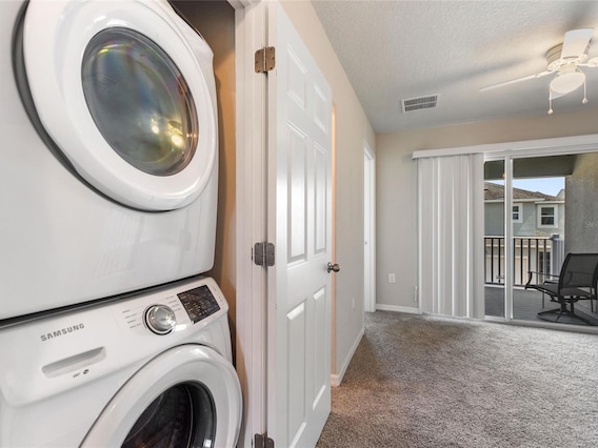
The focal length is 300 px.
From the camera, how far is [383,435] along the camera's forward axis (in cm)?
162

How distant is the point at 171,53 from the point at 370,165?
3.35m

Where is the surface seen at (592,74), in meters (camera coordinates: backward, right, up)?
(-2.55, 2.40, 1.23)

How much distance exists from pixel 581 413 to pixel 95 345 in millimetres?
2637

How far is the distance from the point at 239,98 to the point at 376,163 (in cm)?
324

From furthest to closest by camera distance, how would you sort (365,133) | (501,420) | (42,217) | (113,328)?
(365,133) > (501,420) > (113,328) > (42,217)

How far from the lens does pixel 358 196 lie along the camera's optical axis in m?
2.81

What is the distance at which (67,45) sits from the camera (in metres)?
0.51

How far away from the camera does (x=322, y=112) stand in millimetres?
1596

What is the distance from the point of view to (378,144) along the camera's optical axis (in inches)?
159

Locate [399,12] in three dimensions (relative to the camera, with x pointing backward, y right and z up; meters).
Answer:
(-1.79, 0.59, 1.26)

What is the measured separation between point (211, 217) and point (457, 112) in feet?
10.9

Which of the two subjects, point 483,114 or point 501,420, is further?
point 483,114

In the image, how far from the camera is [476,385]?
2.14m

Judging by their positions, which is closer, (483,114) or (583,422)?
(583,422)

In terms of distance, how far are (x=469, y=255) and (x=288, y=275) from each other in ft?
10.4

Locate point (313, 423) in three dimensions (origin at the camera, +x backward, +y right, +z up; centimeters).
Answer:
(-146, 7, -98)

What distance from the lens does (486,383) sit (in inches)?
85.8

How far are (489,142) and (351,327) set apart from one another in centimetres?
277

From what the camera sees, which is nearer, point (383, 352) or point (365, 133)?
point (383, 352)

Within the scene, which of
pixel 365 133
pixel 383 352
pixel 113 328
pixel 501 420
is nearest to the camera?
pixel 113 328

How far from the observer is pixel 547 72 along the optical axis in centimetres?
219

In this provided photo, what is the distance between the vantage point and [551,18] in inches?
73.3
